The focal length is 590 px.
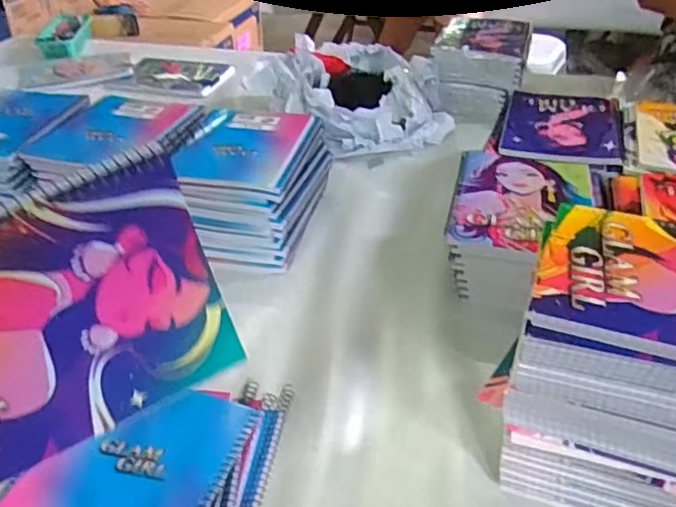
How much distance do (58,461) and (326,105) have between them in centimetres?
65.2

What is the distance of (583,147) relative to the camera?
76.2cm

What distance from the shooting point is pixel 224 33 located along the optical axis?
5.977 ft

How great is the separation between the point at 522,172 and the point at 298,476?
442mm

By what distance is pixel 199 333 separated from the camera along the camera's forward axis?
365mm

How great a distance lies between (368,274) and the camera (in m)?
0.71

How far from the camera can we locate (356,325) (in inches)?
25.29

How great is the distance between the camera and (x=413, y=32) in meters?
2.54

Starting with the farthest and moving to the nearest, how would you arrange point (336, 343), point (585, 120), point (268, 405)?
point (585, 120) > point (336, 343) > point (268, 405)

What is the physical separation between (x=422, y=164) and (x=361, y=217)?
182 mm

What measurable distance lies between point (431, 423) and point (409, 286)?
19.4cm

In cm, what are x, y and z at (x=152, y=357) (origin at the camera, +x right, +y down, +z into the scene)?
(-11.2, 6.3, 35.5)

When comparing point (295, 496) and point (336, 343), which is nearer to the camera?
point (295, 496)

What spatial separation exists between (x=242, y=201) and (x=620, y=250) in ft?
1.34

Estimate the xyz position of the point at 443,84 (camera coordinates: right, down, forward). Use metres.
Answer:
(0.186, -0.296, 1.034)

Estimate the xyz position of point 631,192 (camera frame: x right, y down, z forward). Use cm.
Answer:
(34.1, -7.1, 68.3)

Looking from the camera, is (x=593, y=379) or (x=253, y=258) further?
(x=253, y=258)

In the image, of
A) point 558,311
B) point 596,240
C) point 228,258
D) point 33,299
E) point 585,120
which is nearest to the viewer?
point 33,299

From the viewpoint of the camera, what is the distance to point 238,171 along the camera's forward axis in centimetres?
69.5

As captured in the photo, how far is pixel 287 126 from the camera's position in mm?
803

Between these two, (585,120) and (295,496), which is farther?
(585,120)

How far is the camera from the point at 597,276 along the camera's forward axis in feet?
1.36

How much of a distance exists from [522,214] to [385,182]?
0.960 ft
